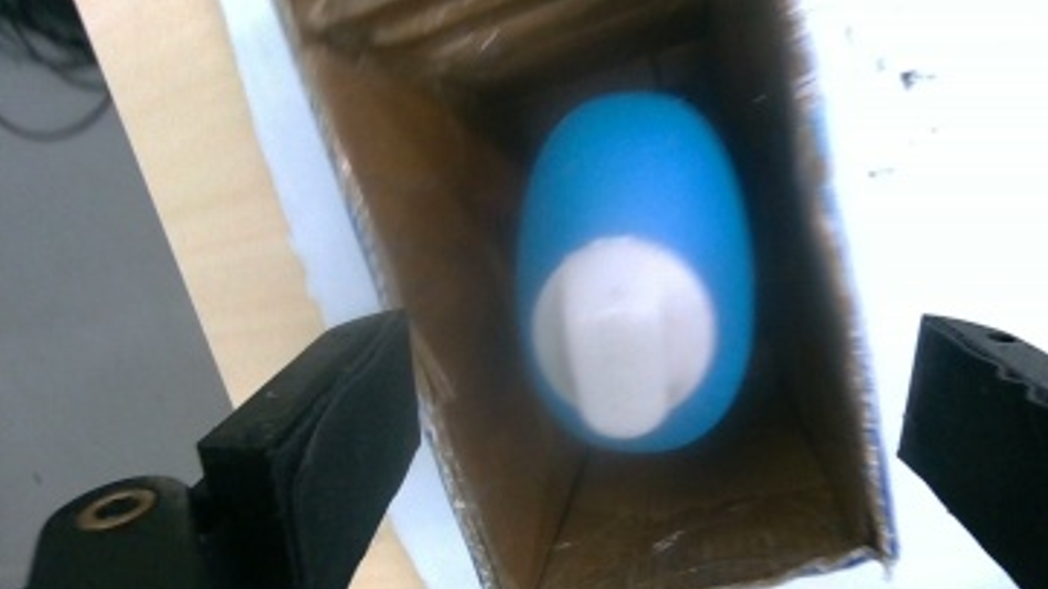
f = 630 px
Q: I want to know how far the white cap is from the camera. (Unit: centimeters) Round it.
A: 11
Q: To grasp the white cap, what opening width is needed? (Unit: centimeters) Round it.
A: 3
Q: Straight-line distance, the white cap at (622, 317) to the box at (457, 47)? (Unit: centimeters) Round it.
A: 12
